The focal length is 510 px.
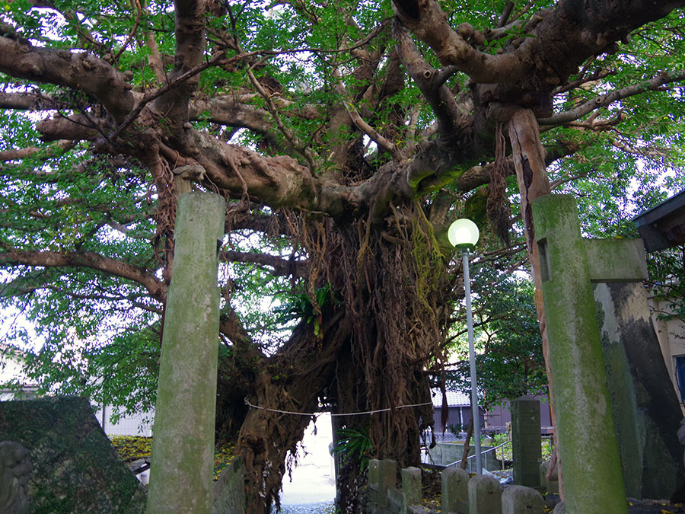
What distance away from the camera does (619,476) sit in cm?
270

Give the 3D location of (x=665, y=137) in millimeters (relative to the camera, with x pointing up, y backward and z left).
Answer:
(2090, -8977, -5652)

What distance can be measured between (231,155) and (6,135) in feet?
11.2

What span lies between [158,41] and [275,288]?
6.35 meters

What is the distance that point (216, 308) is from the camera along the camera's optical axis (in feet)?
11.1

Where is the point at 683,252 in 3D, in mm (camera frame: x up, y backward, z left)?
(56, -6297, -4189)

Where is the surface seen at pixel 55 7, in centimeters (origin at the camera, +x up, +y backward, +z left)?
(216, -445, 248)

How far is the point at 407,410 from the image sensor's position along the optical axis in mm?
7793

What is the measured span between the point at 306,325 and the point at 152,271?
2.84 metres

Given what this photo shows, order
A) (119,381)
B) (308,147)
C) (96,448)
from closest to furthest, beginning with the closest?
1. (96,448)
2. (308,147)
3. (119,381)

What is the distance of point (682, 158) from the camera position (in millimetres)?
8711

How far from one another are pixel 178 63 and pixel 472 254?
6737 mm

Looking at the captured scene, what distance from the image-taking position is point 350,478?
8.58m

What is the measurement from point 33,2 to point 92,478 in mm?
4910

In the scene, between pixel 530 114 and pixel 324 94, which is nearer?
pixel 530 114

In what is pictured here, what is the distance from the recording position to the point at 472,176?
28.7 ft

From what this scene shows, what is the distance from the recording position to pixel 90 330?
9.66 metres

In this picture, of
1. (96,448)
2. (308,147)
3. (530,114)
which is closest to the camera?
(530,114)

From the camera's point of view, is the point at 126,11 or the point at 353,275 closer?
the point at 126,11

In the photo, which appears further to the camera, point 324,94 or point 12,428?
point 324,94

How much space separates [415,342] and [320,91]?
386cm

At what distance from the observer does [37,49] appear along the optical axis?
164 inches

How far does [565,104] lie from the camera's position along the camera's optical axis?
25.1 ft
